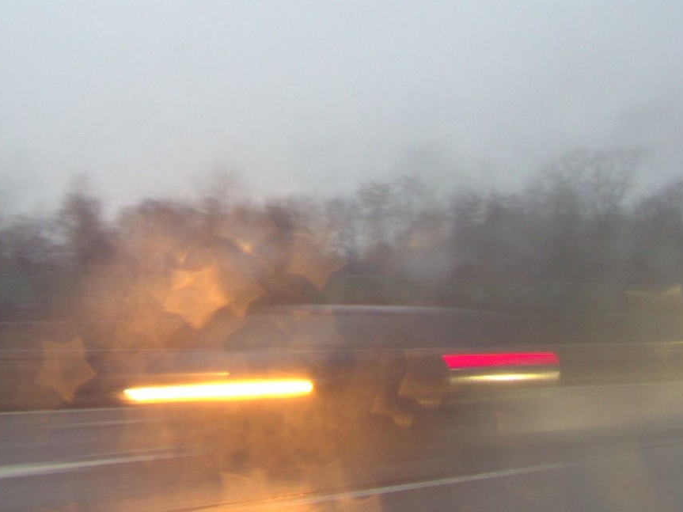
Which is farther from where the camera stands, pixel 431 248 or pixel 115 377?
pixel 431 248

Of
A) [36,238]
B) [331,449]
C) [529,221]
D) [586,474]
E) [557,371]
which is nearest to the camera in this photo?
[586,474]

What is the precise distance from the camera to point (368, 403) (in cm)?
792

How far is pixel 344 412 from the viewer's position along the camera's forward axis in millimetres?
7831

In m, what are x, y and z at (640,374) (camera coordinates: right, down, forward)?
(5.63, 2.24, 16.45)

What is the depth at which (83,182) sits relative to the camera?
130 ft

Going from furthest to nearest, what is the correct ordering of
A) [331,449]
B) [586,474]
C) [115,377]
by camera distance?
[115,377], [331,449], [586,474]

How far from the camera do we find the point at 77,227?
41.0 m

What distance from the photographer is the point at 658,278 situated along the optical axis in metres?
18.8

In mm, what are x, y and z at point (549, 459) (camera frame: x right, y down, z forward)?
(1875, 1824, 7684)

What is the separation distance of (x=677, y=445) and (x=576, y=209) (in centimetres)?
3242

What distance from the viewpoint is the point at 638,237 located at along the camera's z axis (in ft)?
134

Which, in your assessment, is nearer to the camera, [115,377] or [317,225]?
[115,377]

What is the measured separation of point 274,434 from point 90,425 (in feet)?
6.66

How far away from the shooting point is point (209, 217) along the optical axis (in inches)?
1557

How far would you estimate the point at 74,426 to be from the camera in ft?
26.5

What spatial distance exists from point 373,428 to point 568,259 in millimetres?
34614

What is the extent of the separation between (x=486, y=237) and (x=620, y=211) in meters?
6.65

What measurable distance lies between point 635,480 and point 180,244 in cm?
3568

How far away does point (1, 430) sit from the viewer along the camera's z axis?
763 cm

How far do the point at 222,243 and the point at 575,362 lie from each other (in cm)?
2563

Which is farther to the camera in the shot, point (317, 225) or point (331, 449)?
point (317, 225)

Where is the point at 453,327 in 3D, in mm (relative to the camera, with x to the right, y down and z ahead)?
(1231, 791, 9371)
